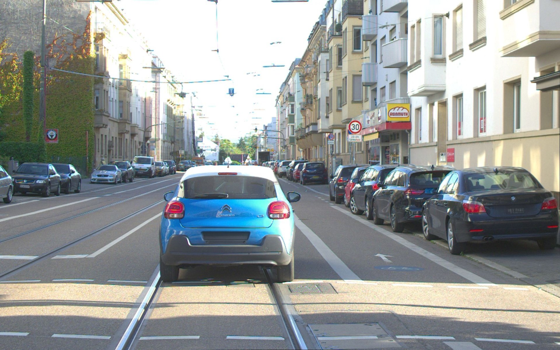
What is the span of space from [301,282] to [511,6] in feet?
51.5

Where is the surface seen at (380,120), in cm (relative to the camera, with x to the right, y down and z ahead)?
(527, -259, 5164)

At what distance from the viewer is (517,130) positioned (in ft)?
95.9

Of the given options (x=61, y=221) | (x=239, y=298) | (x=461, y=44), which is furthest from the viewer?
(x=461, y=44)

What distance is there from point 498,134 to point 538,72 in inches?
188

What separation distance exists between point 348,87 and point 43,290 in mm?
64294

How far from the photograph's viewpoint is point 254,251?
11670 millimetres

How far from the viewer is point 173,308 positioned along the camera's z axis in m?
10.5

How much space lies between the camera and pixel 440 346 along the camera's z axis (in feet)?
27.2

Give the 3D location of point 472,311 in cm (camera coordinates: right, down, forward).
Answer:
(205, 147, 1057)

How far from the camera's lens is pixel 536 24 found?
76.6 feet

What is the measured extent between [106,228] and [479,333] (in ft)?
48.6

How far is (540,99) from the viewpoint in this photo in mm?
26459

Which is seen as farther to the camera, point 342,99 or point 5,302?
point 342,99

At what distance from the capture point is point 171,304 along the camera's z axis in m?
10.7

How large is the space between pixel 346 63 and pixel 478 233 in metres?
59.4

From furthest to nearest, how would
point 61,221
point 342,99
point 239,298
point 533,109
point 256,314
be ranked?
point 342,99 > point 533,109 > point 61,221 > point 239,298 > point 256,314

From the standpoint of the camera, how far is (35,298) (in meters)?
11.0

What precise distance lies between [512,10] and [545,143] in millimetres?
3518

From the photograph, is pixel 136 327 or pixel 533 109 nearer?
pixel 136 327

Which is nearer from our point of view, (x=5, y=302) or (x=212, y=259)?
(x=5, y=302)

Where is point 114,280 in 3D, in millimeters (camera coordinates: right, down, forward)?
(-2082, 1377, 12723)

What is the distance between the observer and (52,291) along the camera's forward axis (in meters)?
11.7
